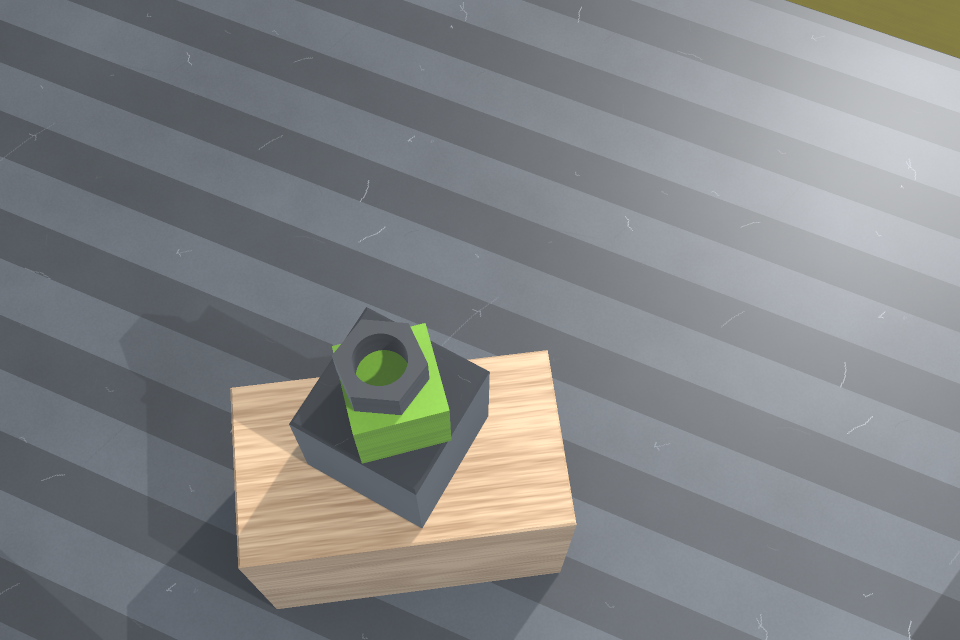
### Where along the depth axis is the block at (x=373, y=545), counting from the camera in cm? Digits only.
31.6

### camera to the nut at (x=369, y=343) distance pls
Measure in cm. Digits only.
26.8

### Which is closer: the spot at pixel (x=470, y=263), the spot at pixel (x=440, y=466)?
spot at pixel (x=440, y=466)

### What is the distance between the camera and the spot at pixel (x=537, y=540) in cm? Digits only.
33.1

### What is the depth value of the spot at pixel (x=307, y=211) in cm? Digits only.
43.6

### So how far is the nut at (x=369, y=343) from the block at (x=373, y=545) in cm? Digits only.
7.5

